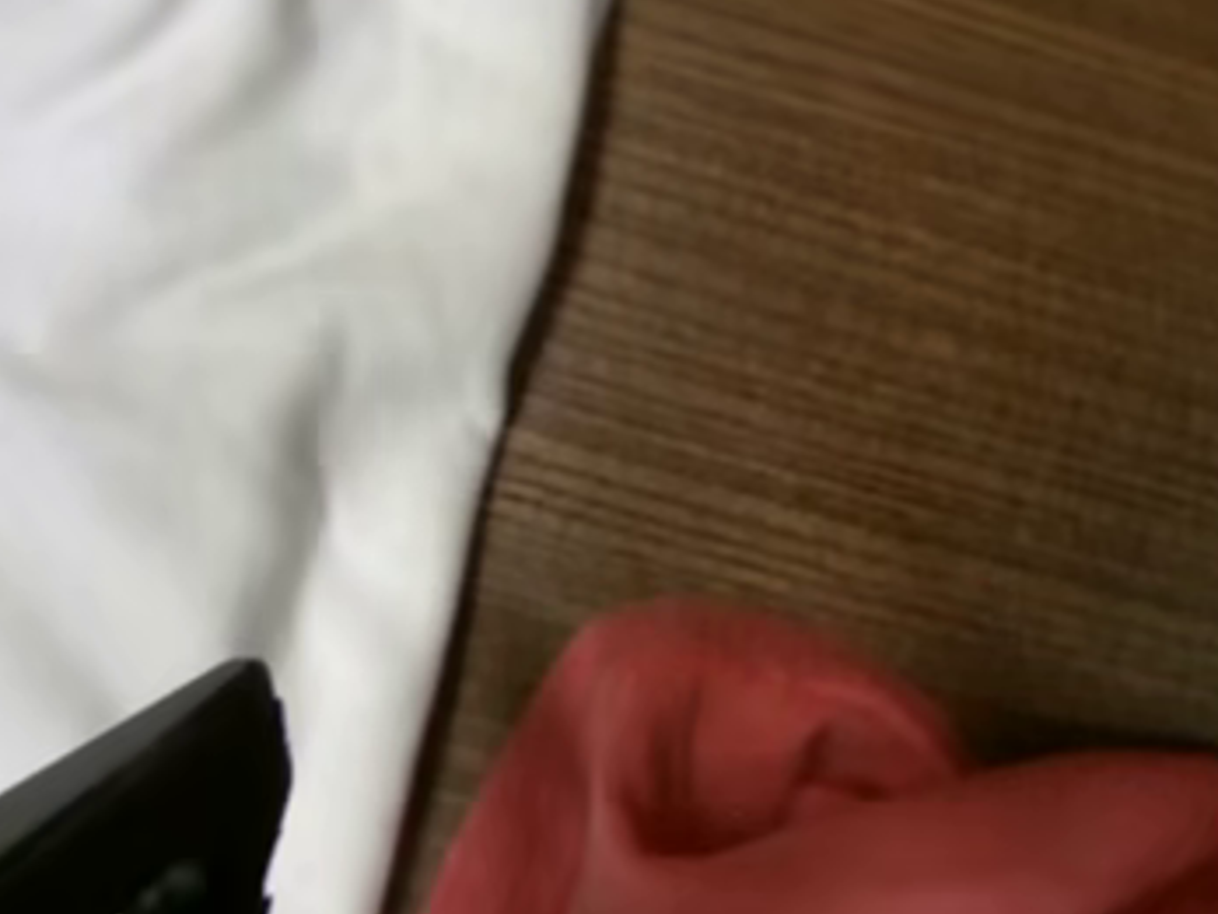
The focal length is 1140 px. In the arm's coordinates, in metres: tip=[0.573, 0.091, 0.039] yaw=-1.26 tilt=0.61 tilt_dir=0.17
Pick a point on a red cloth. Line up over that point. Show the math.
Red cloth: at (733, 796)
Where the gripper would land: (722, 641)
Error right in the image: about 0.002 m
Error up in the image: about -0.017 m
Image right, in the arm's axes = (cos(yaw), sin(yaw)) = (cos(-1.26), sin(-1.26)) = (0.306, -0.952)
Image up, in the arm's axes = (-sin(yaw), cos(yaw)) = (0.952, 0.306)
Move = error right * image right + error up * image up = 0.002 * (0.306, -0.952) + (-0.017) * (0.952, 0.306) = (-0.016, -0.007) m
New position = tip + move = (0.573, 0.091) + (-0.016, -0.007) = (0.557, 0.084) m
Length of the move = sqrt((-0.016)^2 + (-0.007)^2) = 0.017 m
Lined up already (within 0.02 m)? 0.017 < 0.02, so yes
